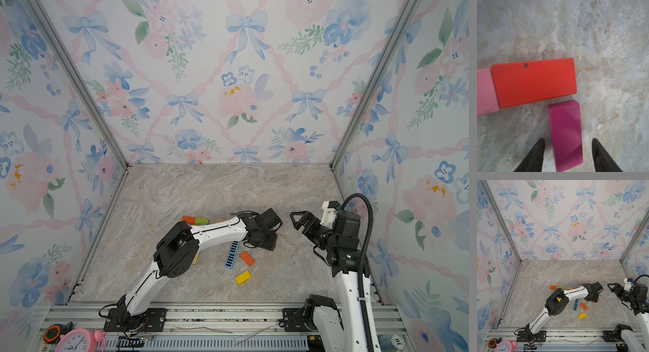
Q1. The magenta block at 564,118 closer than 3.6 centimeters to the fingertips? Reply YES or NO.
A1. YES

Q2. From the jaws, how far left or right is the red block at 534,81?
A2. left by 2.7 centimeters

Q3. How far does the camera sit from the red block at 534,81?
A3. 7.5 centimeters

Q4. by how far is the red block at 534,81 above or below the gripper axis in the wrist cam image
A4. up by 5.8 centimeters

